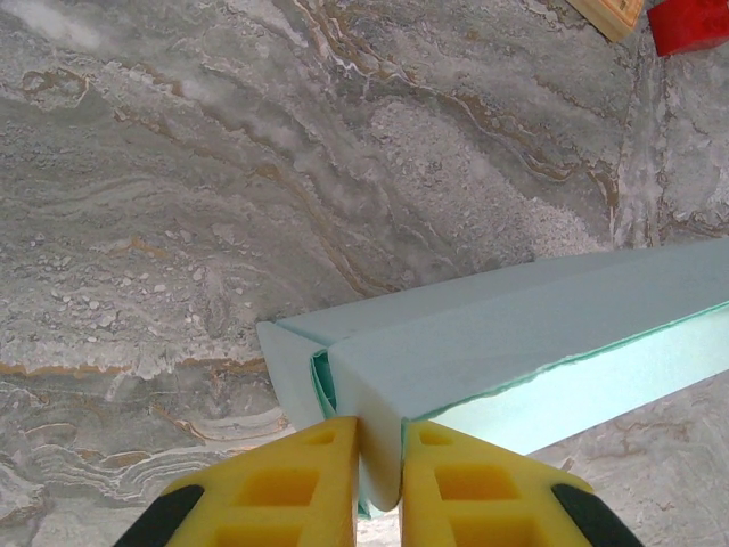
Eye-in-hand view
(1) Let me check the distance from the surface at [37, 199] to the paper box at [501, 343]. Measure in millimeters. Roughly is fine.
Solution: 178 mm
(2) Let me check the distance from the surface at [603, 443] to the surface at [305, 492]. Measure in millimeters. Roughly is fine.
Solution: 252 mm
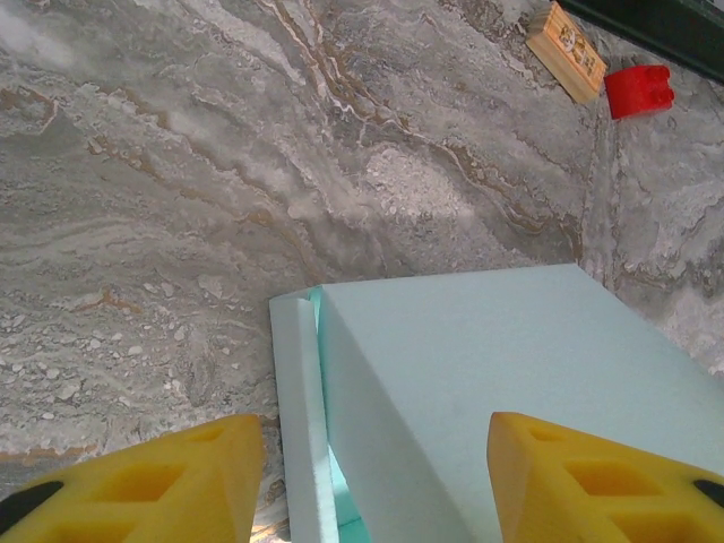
(3) Let me check the distance from the surface at [82, 84] to the red block at [639, 91]. Measure in millimeters. Roughly is fine.
Solution: 339 mm
(4) Let me check the distance from the surface at [285, 309] to the small wooden block at [571, 51]. Measure in millimeters. Roughly is fine.
Solution: 250 mm
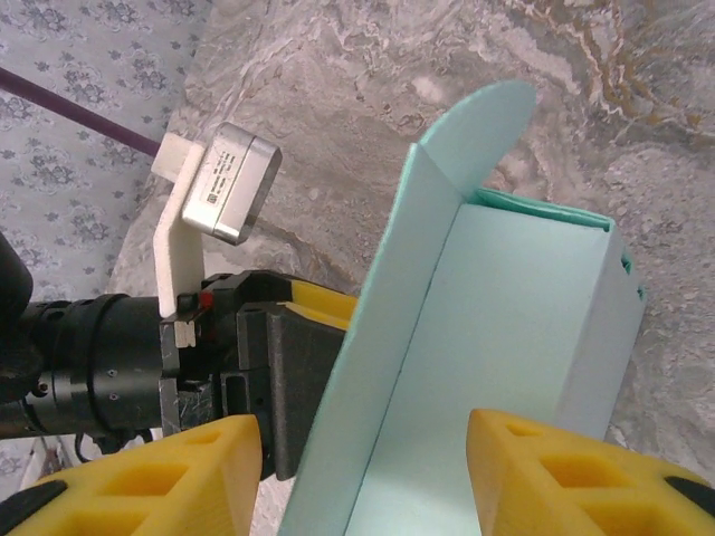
(5) Let me check the distance from the surface at [540, 242] to the box at [503, 324]. Measure in millimeters. Roughly is fine.
Solution: 22 mm
(6) Let me check the distance from the surface at [152, 468] to the surface at [35, 64]. Measure in millimeters. Roughly is fine.
Solution: 626 mm
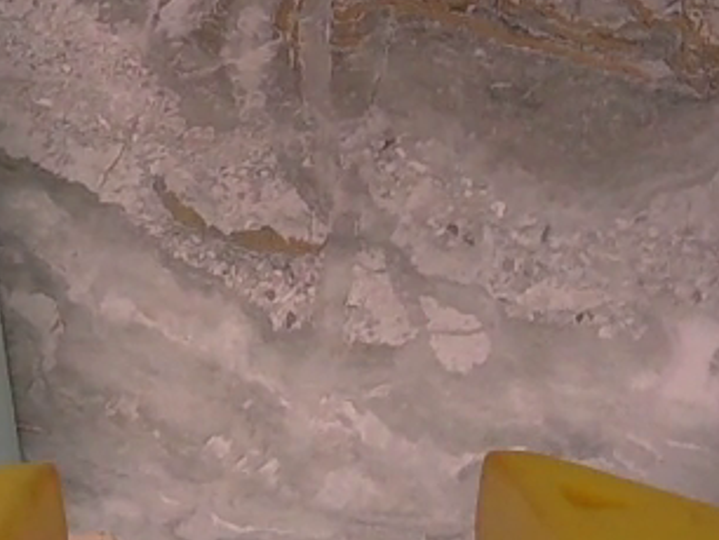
(7) Let me check the distance from the surface at [74, 440] to the surface at [560, 341]. Measure in millimeters. Roughly is fine.
Solution: 105 mm
(8) Let me check the distance from the surface at [417, 221] to the surface at [165, 369]. Measure in millimeters. Roughly is fine.
Solution: 62 mm
